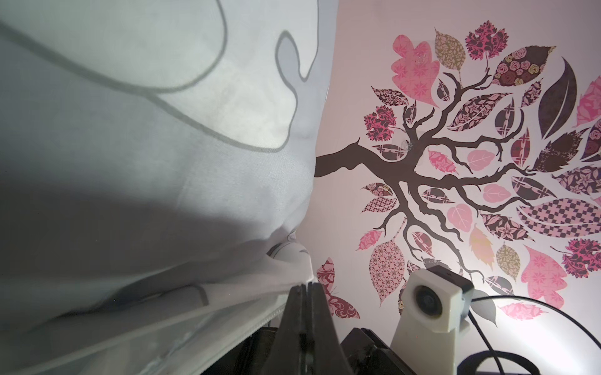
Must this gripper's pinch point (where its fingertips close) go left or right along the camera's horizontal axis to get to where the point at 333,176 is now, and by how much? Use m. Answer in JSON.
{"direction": "right", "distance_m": 0.087}

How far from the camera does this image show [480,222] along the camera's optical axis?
471 millimetres

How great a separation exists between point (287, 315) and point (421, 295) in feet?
0.48

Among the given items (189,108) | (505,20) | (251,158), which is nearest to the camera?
(189,108)

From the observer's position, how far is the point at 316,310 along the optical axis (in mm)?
74

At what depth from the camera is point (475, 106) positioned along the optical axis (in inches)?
18.21

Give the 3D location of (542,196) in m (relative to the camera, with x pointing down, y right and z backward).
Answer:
(0.026, 0.507, -0.440)

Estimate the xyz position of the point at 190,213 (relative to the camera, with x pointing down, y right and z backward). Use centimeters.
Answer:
(1.0, -4.1, -7.7)

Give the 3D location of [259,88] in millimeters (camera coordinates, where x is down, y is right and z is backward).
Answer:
(-34, -16, -82)

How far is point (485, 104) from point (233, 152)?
59.0cm

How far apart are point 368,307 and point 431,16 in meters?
0.69

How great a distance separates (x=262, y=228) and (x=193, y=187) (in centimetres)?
5.8

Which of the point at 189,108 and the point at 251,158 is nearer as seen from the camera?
the point at 189,108

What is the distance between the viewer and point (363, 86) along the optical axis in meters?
0.52

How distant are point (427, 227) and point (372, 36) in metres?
0.45

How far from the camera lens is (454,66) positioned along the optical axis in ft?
1.53

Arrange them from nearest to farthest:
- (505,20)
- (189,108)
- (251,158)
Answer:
(189,108)
(251,158)
(505,20)

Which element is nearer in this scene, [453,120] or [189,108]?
[189,108]

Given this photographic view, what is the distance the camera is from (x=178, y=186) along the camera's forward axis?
0.07 metres

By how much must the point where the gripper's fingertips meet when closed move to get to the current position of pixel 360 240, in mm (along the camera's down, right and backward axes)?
(96, 160, -476)

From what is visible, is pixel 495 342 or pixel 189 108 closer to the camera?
pixel 189 108

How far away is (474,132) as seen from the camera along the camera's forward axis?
0.47m

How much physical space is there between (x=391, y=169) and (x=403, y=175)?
1.19 inches

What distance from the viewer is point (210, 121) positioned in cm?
6.6

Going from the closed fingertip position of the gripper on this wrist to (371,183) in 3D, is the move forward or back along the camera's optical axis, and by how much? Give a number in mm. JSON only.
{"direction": "forward", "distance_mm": 447}

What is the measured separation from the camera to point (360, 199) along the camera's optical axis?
55.5 cm

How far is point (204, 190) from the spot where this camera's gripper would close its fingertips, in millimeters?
63
